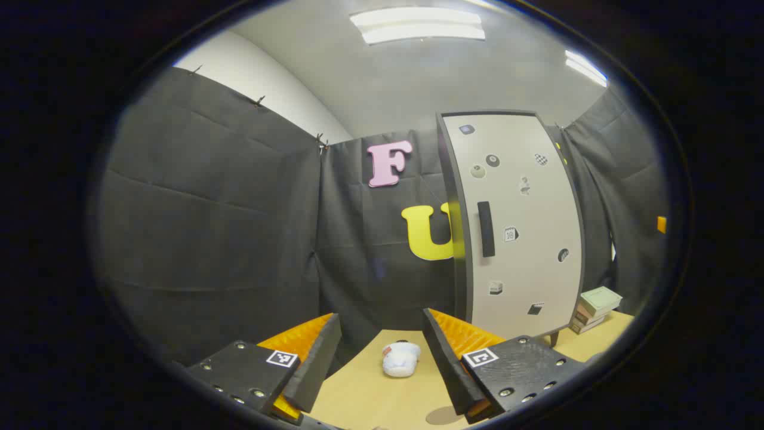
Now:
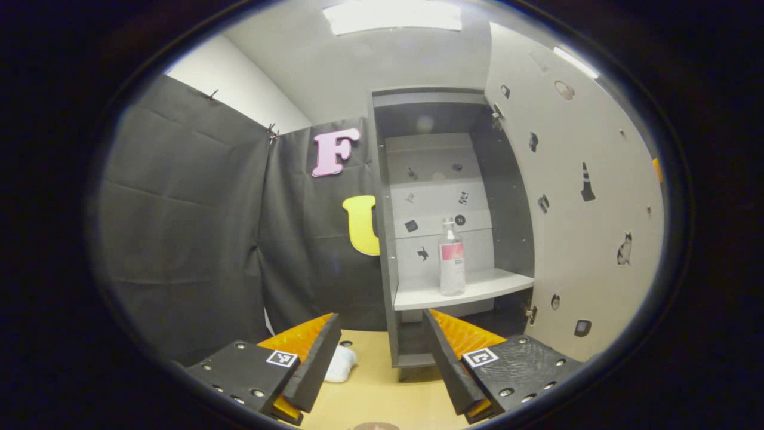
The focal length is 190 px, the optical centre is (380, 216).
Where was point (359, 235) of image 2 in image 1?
[418, 242]
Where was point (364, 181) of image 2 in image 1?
[420, 192]
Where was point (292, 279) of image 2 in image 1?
[350, 283]
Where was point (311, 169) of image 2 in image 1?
[367, 180]
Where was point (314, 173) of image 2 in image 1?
[371, 183]
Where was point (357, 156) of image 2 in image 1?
[411, 168]
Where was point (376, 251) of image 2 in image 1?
[436, 256]
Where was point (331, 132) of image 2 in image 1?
[384, 144]
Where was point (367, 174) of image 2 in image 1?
[422, 185]
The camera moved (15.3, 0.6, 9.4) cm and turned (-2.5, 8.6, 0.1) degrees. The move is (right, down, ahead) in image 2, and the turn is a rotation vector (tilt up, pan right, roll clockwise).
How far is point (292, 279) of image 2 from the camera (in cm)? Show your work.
In image 1: (350, 283)
Lens distortion: too large to triangulate
Depth by eye ≈ 90.7 cm
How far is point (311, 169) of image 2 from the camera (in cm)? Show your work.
In image 1: (367, 180)
Lens distortion: too large to triangulate
Depth by eye ≈ 104.3 cm
